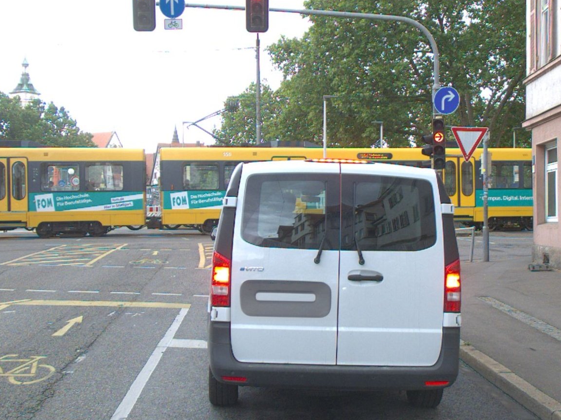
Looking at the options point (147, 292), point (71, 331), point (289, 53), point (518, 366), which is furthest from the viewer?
point (289, 53)

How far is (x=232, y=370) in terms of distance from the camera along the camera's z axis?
5367 mm

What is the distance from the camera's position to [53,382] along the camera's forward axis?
6.92 metres

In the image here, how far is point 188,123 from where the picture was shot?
3324 cm

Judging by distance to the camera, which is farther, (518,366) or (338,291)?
(518,366)

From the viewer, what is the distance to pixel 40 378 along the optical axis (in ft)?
23.0

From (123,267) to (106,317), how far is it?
714 cm

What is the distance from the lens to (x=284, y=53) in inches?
1816

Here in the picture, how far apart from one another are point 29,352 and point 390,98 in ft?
119

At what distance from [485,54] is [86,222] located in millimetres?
23871

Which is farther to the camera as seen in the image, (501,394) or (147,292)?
(147,292)

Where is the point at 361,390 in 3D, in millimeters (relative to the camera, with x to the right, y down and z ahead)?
(562, 1199, 5433)

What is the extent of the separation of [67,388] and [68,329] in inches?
119

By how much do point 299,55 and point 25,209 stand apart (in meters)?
19.9

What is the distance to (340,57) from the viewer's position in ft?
139

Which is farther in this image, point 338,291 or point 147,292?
point 147,292

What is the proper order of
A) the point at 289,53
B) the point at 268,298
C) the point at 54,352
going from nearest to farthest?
the point at 268,298
the point at 54,352
the point at 289,53

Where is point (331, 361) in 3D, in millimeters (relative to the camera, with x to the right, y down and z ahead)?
(357, 1002, 5442)

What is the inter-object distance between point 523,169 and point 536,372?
1200 inches

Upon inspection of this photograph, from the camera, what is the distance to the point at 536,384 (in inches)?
262

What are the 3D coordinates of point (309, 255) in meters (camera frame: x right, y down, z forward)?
(0.20, 0.30, 5.42)

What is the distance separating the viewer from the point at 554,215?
18645mm

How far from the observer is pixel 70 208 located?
31.3 m
